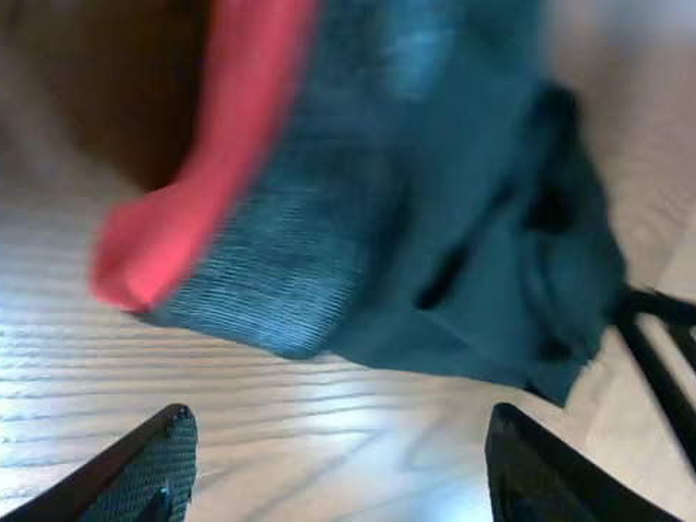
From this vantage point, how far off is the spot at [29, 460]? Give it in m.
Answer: About 0.139 meters.
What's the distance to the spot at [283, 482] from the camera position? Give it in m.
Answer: About 0.235 meters.
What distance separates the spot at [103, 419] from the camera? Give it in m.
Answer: About 0.151 meters.
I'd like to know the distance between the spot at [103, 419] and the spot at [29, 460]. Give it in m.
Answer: About 0.022 meters.
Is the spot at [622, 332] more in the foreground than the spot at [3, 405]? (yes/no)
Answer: No.
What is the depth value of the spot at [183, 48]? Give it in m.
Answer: About 0.127 meters.
